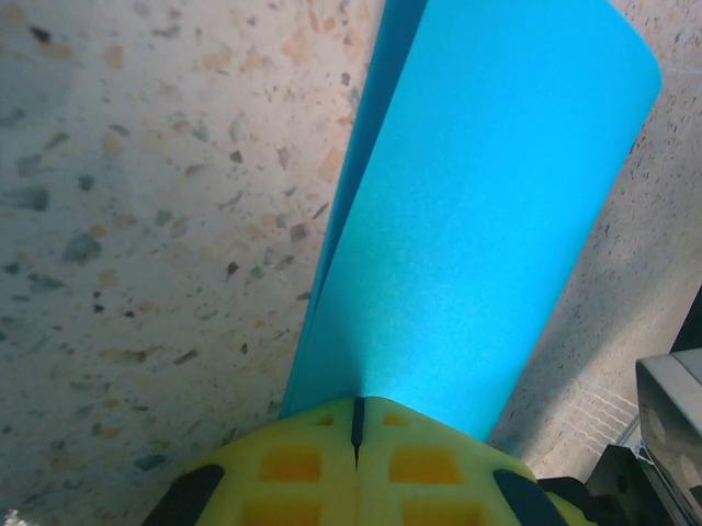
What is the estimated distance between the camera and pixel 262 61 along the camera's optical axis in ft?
0.172

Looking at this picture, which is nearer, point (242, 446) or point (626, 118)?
point (242, 446)

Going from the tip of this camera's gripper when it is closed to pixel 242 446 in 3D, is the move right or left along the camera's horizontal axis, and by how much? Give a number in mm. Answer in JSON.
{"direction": "left", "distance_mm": 19}

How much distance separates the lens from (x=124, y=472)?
0.199ft

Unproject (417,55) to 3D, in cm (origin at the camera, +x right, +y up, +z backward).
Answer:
(1.1, 3.3, -6.8)

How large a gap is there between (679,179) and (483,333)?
6.94 inches

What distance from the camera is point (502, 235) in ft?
0.352

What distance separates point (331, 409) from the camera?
0.082 meters

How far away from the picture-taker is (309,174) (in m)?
0.063

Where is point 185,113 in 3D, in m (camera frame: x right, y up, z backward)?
(-0.019, 0.017, -0.049)

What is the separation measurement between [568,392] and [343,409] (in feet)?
0.629

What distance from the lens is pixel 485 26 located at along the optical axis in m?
0.075

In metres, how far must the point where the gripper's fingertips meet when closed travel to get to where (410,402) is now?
0.021

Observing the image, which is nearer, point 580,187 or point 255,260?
point 255,260

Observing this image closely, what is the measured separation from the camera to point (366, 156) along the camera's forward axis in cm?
6.9

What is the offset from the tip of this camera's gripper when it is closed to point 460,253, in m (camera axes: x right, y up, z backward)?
(0.024, 0.036, -0.004)

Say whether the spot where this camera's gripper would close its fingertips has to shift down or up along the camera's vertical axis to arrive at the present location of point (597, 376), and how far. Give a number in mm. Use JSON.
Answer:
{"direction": "down", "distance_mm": 37}

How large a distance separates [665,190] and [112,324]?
9.60 inches

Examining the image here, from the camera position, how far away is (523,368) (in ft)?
0.532

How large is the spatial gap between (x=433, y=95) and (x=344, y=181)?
0.074ft

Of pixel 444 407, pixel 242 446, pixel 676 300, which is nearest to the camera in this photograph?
pixel 242 446

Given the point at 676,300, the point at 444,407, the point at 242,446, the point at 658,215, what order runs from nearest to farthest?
the point at 242,446 → the point at 444,407 → the point at 658,215 → the point at 676,300

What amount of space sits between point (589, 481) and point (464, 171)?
0.170m

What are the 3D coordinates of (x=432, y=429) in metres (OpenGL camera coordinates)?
(0.014, -0.029, -0.074)

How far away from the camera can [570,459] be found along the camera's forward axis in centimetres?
31.1

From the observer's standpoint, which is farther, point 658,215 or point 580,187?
point 658,215

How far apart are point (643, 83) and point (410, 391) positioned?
12.0 centimetres
